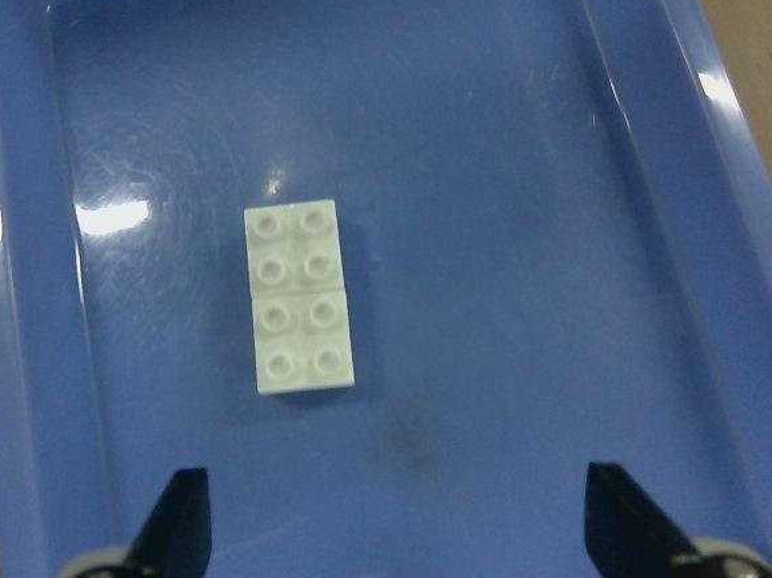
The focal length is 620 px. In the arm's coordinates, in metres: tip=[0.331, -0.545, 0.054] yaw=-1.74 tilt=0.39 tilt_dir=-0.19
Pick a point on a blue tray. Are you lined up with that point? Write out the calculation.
Blue tray: pixel (512, 111)
Going straight down, the gripper lands at: (382, 470)
Offset right in the picture: about 0.054 m
Offset up in the picture: about 0.133 m
Picture right, in the arm's axes = (cos(yaw), sin(yaw)) = (cos(-1.74), sin(-1.74)) = (-0.168, -0.986)
Picture up, in the arm's axes = (-sin(yaw), cos(yaw)) = (0.986, -0.168)
Move = offset right * picture right + offset up * picture up = 0.054 * (-0.168, -0.986) + 0.133 * (0.986, -0.168) = (0.122, -0.076) m
New position = tip + move = (0.331, -0.545) + (0.122, -0.076) = (0.453, -0.621) m
Distance to move = sqrt(0.122^2 + (-0.076)^2) = 0.144 m
Lined up (within 0.02 m)? 0.144 >= 0.02, so no
